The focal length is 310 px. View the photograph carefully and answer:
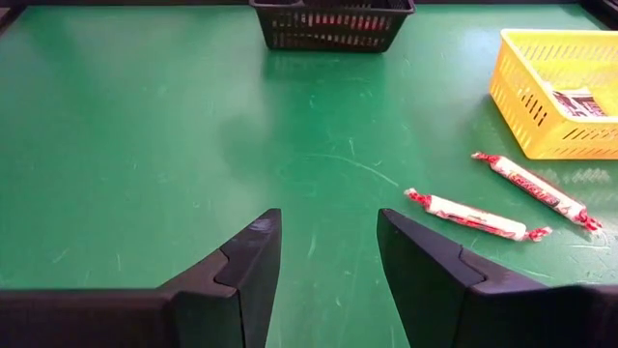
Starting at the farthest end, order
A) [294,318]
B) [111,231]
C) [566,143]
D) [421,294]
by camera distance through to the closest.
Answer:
[566,143], [111,231], [294,318], [421,294]

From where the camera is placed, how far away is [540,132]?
0.235 meters

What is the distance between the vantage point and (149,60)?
0.319m

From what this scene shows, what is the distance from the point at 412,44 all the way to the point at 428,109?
0.111m

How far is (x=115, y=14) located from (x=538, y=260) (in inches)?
19.10

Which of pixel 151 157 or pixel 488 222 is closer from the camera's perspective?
pixel 488 222

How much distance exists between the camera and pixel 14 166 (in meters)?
0.233

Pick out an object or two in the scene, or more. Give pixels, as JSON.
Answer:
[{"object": "yellow bin", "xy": [554, 92]}]

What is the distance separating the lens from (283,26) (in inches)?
12.35

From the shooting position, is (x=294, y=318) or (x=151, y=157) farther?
(x=151, y=157)

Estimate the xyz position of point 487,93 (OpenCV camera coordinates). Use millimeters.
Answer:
(175, -79, 306)

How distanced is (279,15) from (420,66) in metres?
0.153

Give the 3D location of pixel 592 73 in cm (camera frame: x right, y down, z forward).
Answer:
(27.0, -9.5, 29.5)

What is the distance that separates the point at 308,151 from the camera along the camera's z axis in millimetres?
252

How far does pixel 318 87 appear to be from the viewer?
30.2cm

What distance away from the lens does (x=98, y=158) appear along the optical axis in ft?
0.789

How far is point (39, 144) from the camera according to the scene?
0.808ft

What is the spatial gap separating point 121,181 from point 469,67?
347 millimetres
